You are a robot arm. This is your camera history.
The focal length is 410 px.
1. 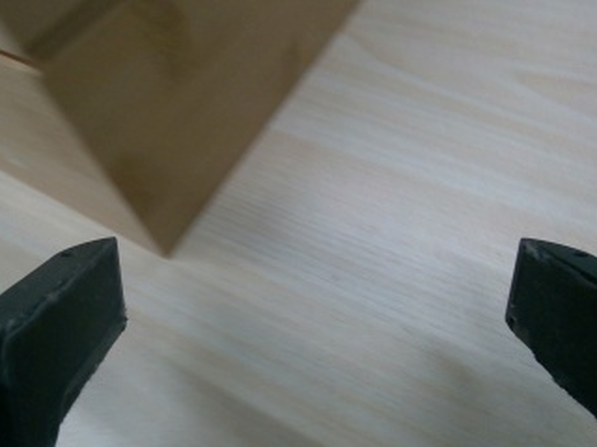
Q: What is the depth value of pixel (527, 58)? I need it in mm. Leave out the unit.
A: 171
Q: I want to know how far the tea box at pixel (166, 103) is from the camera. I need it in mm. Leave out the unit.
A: 99
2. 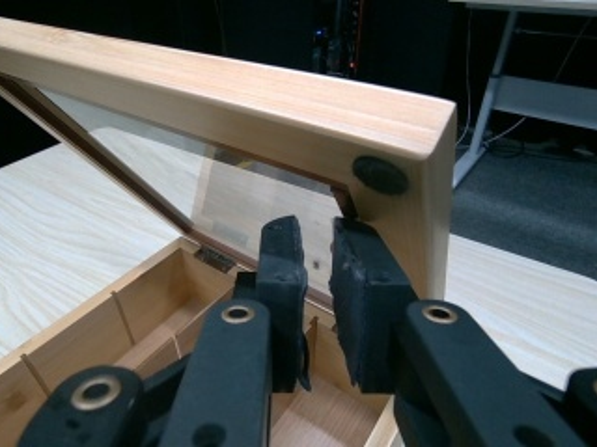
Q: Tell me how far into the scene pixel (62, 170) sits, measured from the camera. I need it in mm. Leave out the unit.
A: 612
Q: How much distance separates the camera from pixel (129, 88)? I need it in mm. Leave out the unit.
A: 103
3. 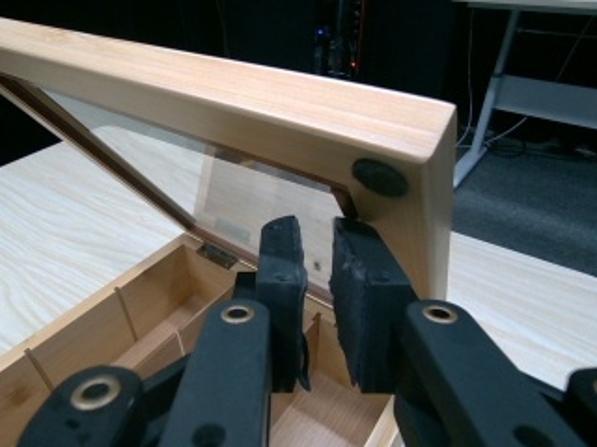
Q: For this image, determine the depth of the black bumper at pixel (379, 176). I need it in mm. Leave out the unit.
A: 80
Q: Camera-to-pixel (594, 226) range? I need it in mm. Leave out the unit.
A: 1539
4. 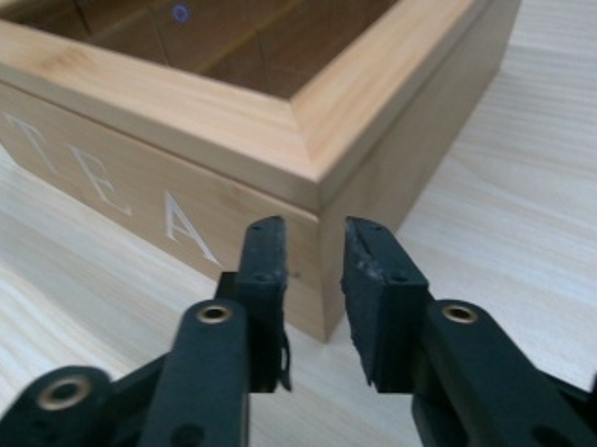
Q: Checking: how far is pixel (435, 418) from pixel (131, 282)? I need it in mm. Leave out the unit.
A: 154
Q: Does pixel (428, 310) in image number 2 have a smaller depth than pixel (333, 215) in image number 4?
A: yep
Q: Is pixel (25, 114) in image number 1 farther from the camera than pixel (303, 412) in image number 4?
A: nope
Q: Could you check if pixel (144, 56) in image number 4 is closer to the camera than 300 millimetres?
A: yep
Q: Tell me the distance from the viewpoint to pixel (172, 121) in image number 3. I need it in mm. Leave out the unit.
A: 118
